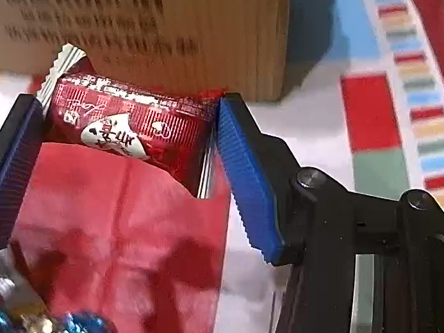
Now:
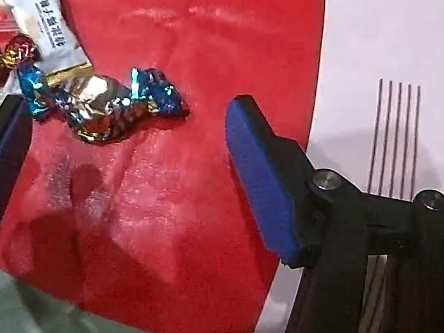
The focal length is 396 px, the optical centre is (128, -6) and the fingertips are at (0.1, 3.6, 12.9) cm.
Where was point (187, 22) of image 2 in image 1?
[114, 264]
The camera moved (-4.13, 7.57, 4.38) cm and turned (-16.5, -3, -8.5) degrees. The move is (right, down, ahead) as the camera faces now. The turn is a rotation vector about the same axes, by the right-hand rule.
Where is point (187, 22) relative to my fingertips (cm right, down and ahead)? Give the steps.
In image 1: (114, 264)
Lens distortion: too large to triangulate
Estimated depth ≈ 16.9 cm
Right of the camera = (x − centre x) × depth / focal length = (187 − 128) × 16.9 / 396 = 2.5 cm
Down from the camera = (y − centre y) × depth / focal length = (22 − (-6)) × 16.9 / 396 = 1.2 cm
From the fingertips = (right, down, depth) − fingertips = (2.5, 1.2, 16.9) − (0.1, 3.6, 12.9) = (2.4, -2.4, 4.0) cm
Would closing now pinch that exact spot? no
